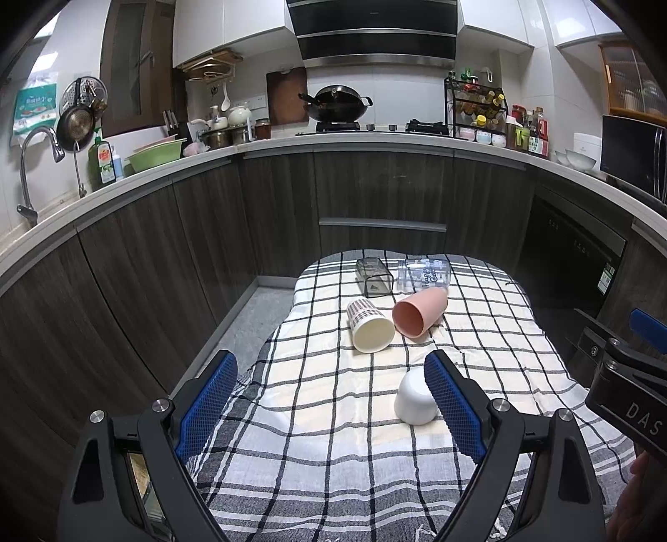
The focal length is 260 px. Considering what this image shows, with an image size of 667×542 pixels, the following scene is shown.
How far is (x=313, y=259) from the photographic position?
51.58 inches

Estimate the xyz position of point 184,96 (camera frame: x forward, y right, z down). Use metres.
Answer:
(1.208, -1.012, -1.294)

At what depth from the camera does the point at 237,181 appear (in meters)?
1.122

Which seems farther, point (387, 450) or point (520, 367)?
point (520, 367)

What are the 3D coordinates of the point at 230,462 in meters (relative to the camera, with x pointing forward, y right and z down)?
(0.226, -0.116, 0.207)

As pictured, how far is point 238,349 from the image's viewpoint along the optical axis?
1101 mm

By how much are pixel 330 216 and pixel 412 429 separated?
100.6 centimetres

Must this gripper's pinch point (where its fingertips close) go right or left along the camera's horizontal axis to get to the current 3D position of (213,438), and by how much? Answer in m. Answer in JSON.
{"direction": "left", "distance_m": 0.144}

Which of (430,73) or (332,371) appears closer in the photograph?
(332,371)

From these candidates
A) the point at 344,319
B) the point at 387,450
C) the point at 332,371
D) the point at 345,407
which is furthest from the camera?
the point at 344,319

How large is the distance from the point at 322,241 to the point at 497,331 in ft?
3.078

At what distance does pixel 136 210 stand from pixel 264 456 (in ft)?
2.419

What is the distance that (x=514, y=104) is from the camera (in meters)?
0.918

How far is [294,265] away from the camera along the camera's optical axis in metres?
1.355

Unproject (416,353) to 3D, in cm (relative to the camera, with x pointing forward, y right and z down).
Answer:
(42.4, 15.1, 12.5)

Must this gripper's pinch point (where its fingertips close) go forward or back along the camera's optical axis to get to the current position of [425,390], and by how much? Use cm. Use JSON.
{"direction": "forward", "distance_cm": 15.6}

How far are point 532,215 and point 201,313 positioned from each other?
150.5 centimetres

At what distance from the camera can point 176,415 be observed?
0.210ft

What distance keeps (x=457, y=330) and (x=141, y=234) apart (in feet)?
2.896

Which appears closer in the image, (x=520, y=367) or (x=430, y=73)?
(x=520, y=367)

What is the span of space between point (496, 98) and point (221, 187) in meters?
1.485

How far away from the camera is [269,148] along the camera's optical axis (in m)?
1.023

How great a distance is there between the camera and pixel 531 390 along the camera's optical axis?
31.2 cm

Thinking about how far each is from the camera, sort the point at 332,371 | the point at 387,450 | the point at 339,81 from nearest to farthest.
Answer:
the point at 387,450, the point at 332,371, the point at 339,81

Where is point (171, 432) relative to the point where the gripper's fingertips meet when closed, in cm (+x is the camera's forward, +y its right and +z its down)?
(-7.2, -4.9, 1.2)

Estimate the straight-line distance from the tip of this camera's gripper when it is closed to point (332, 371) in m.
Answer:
0.296

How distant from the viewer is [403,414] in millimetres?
310
